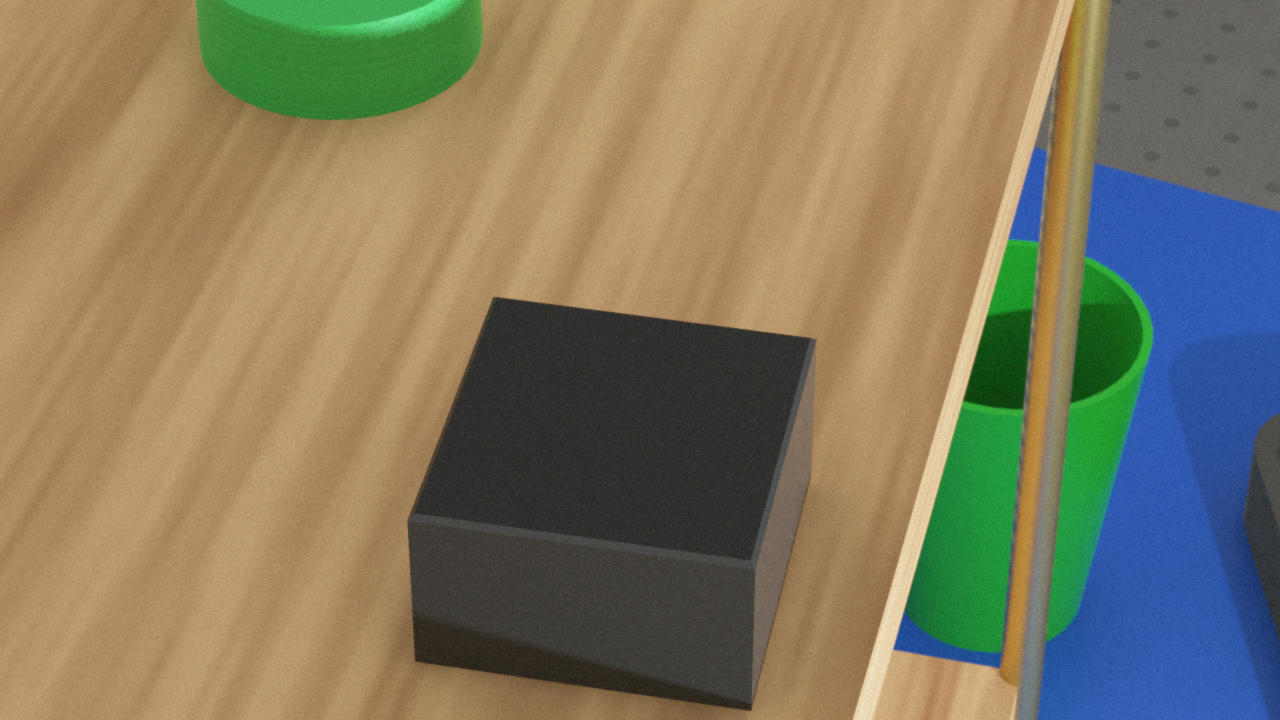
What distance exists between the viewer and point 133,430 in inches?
20.91

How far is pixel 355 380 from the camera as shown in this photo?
540mm

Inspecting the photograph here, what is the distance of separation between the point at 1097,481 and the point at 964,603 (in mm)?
62

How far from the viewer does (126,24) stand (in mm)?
615

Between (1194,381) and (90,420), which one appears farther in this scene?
(1194,381)

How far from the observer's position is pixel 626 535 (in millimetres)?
472

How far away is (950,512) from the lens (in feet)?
3.556

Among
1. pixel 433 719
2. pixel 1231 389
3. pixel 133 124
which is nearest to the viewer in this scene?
pixel 433 719

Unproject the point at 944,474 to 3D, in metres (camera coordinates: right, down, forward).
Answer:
(0.093, 0.035, 1.073)

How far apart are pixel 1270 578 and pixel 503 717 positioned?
0.690 meters

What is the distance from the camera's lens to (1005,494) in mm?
1071

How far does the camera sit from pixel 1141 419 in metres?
1.214

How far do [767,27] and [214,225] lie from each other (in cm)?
10.7

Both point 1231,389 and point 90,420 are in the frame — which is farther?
point 1231,389

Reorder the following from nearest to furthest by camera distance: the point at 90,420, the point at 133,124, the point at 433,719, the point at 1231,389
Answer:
the point at 433,719
the point at 90,420
the point at 133,124
the point at 1231,389

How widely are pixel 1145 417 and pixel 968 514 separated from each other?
0.155 m

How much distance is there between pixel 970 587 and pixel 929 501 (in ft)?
1.875

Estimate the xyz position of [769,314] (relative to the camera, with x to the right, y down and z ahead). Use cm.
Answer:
(2.0, -0.7, 55.3)

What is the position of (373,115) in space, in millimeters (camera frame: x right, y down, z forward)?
(-45, -41, 594)

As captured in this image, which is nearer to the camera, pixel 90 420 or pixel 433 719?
pixel 433 719

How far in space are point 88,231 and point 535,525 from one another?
0.424 feet

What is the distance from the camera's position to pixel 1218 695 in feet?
3.644

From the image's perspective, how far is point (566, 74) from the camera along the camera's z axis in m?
0.603
